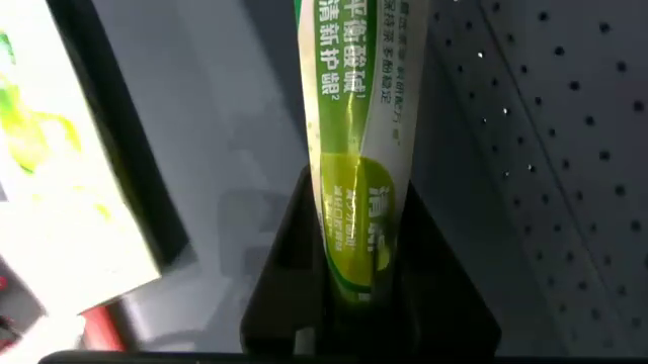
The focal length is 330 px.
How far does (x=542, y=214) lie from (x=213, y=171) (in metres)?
0.251

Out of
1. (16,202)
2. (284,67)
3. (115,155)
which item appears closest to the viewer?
(16,202)

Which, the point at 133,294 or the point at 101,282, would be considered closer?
the point at 101,282

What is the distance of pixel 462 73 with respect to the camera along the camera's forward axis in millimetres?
275

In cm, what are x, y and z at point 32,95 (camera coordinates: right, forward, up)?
(-11.7, 13.7, 3.5)

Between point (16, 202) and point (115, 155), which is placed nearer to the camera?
point (16, 202)

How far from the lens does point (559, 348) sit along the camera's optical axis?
28.4 cm

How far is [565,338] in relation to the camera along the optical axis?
11.07 inches

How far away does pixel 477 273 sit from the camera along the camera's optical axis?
26.5 cm

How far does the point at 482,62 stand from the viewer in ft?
0.863

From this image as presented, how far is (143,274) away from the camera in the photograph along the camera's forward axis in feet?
0.472

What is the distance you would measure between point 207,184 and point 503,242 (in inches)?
9.50

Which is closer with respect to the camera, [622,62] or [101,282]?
[101,282]

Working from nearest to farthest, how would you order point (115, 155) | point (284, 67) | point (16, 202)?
point (16, 202), point (115, 155), point (284, 67)

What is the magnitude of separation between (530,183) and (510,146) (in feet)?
0.109

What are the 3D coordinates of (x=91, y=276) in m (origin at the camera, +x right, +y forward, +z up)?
(-0.093, 0.138, -0.040)

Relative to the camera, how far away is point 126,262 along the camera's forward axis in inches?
5.60

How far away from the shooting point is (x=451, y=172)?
0.271 m

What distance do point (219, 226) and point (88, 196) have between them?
0.074 meters

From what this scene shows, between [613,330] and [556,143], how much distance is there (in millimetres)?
148

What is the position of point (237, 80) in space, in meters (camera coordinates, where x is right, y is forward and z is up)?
(-0.054, 0.223, 0.067)

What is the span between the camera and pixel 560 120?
238 millimetres

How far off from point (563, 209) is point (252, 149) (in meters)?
0.234
